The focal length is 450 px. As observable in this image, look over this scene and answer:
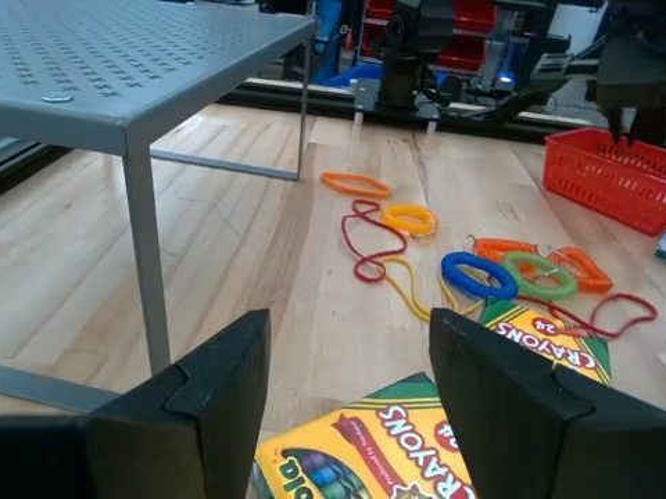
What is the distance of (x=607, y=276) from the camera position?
37.6cm

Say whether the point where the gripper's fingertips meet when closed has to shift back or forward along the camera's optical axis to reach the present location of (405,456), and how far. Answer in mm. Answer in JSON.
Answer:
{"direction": "forward", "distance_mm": 84}

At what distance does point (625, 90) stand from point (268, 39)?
0.33 meters

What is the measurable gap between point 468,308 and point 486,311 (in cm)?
3.6

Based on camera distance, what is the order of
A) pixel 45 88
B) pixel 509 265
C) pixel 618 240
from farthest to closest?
pixel 618 240
pixel 509 265
pixel 45 88

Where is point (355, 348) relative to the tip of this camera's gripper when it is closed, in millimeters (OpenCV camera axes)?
(9, 43, 175)

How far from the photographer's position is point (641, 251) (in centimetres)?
43.4

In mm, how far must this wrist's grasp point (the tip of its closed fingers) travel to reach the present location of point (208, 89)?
139

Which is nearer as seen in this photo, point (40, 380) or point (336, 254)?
point (40, 380)

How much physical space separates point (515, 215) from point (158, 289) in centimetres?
38.8

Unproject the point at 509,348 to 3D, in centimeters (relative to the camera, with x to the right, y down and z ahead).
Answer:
(3.2, 1.8, 8.2)

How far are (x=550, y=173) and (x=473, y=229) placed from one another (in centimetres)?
16.5

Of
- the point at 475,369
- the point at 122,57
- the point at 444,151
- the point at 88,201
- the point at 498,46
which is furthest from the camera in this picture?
the point at 498,46

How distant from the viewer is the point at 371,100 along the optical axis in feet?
2.26

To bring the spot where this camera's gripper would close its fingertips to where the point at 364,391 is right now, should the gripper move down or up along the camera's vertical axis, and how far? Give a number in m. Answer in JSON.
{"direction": "down", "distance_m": 0.061}

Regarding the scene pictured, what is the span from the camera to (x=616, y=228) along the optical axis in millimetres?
472

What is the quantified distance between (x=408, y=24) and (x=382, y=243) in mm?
363

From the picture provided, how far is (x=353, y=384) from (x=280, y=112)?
51.3 cm

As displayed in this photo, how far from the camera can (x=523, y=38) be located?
3441mm

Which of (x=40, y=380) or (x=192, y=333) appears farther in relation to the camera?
(x=192, y=333)

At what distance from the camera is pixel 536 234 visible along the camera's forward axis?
438mm

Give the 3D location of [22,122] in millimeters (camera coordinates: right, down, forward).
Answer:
(-101, -41, 141)

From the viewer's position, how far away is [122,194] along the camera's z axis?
0.42 metres

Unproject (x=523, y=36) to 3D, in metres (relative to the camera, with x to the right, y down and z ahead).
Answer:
(1.431, -1.602, 3.442)

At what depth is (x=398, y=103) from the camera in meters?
0.67

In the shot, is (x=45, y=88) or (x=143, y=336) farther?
(x=143, y=336)

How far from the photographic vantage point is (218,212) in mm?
409
